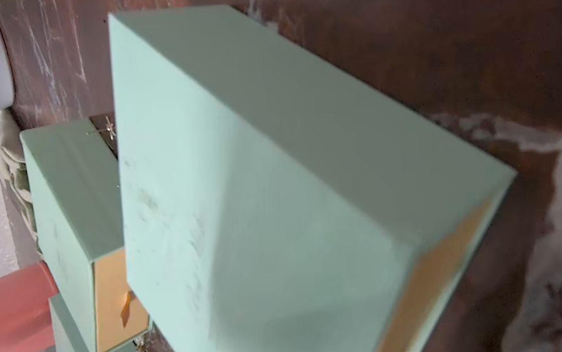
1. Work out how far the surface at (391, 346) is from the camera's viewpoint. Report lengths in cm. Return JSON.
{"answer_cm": 7.5}
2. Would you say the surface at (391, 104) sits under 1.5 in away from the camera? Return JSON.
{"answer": false}
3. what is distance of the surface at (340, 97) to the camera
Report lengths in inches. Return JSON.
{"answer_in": 3.6}
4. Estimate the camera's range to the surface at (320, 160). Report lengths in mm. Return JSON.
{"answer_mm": 71}
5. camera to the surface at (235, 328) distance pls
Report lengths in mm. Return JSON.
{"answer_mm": 103}
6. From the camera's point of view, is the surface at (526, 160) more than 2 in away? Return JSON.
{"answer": true}
